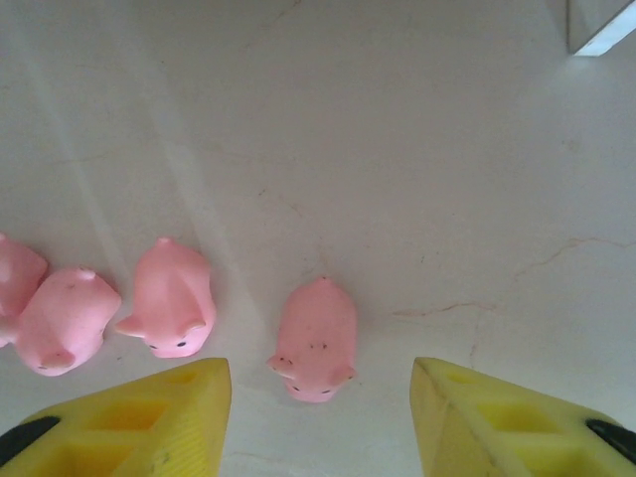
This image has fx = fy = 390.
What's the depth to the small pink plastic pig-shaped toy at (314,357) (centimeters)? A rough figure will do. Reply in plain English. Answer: From the lens, the small pink plastic pig-shaped toy at (314,357) is about 14 centimeters away.
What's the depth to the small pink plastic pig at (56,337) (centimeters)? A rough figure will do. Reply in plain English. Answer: From the lens, the small pink plastic pig at (56,337) is about 15 centimeters away.
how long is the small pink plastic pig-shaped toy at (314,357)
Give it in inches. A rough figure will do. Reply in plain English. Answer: The longest visible dimension of the small pink plastic pig-shaped toy at (314,357) is 2 inches.
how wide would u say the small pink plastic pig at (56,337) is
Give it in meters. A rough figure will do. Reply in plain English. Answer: The span of the small pink plastic pig at (56,337) from edge to edge is 0.03 meters.
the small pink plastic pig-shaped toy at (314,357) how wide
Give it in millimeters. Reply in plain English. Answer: The real-world width of the small pink plastic pig-shaped toy at (314,357) is close to 29 millimeters.
